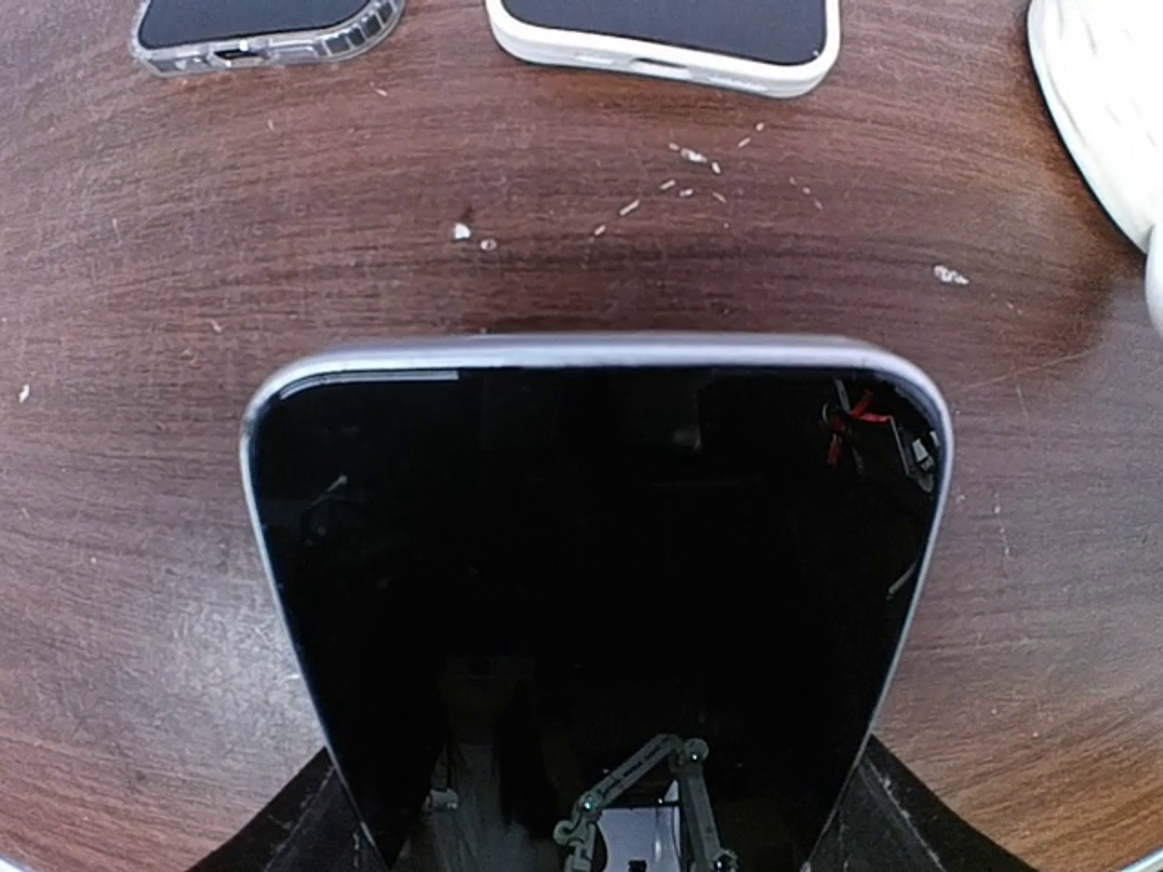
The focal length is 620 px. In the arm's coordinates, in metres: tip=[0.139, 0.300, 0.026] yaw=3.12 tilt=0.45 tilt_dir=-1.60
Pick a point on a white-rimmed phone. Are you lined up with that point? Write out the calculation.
White-rimmed phone: at (760, 46)
Spot straight below the gripper: (600, 761)
Offset right in the picture ≈ 0.036 m
Offset up in the picture ≈ 0.133 m
Picture right, in the arm's axes = (cos(yaw), sin(yaw)) = (cos(3.12), sin(3.12)) = (-1.000, 0.022)
Picture up, in the arm's axes = (-sin(yaw), cos(yaw)) = (-0.022, -1.000)
Move = offset right × picture right + offset up × picture up = 0.036 × (-1.000, 0.022) + 0.133 × (-0.022, -1.000) = (-0.039, -0.132) m
Target = tip + move = (0.139, 0.300) + (-0.039, -0.132) = (0.100, 0.168) m
Length of the move = √((-0.039)² + (-0.132)²) = 0.138 m
Lined up (within 0.02 m)? 0.138 ≥ 0.02, so no
